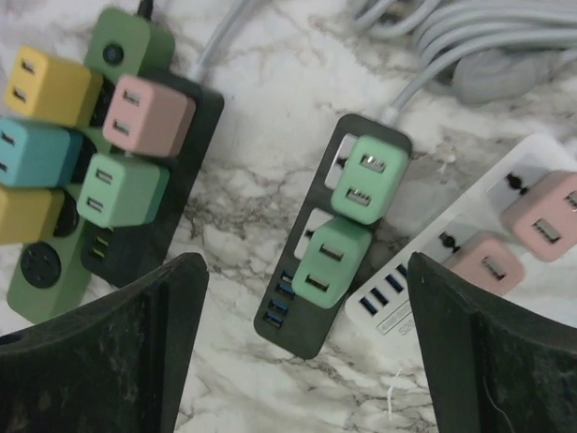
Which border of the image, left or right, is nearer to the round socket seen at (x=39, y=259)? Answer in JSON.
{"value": "left"}
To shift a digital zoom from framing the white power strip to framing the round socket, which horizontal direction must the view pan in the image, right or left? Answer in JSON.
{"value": "left"}
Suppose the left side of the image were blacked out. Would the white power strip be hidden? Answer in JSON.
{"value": "no"}
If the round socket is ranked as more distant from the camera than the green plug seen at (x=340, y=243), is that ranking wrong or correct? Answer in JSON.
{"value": "correct"}
